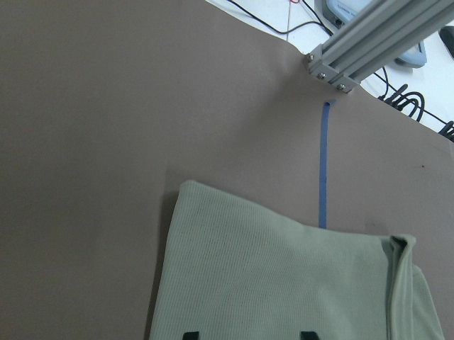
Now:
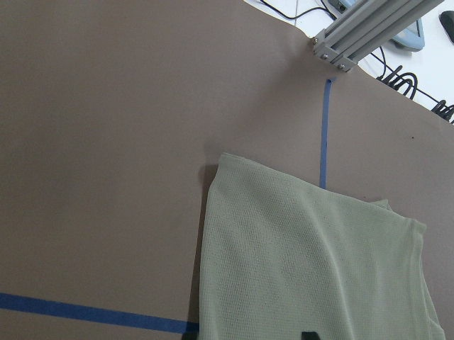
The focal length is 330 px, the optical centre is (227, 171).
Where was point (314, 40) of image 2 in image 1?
[309, 56]
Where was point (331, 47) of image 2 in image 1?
[329, 64]
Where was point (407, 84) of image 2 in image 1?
[412, 104]
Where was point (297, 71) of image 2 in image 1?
[290, 92]
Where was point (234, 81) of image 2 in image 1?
[214, 106]
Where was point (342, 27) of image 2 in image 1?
[342, 43]
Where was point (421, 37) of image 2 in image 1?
[423, 53]
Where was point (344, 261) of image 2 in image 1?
[350, 326]
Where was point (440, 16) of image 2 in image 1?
[439, 31]
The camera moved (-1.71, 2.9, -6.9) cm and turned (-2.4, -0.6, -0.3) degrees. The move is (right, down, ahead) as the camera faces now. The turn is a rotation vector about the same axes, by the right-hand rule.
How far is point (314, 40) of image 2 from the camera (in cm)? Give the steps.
In image 1: (309, 56)
Lens distortion: small
Without the rotation = (309, 56) rotated by (2.4, 0.6, 0.3) degrees = (315, 40)
Shift in x = 315 - 314 = 1 px, too small to triangulate
Estimated depth ~ 46.9 cm
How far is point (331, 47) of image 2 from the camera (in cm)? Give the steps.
In image 1: (329, 64)
Lens distortion: small
Without the rotation = (329, 64) rotated by (2.4, 0.6, 0.3) degrees = (335, 49)
Shift in x = 335 - 331 = 4 px, too small to triangulate
Estimated depth ~ 45.5 cm
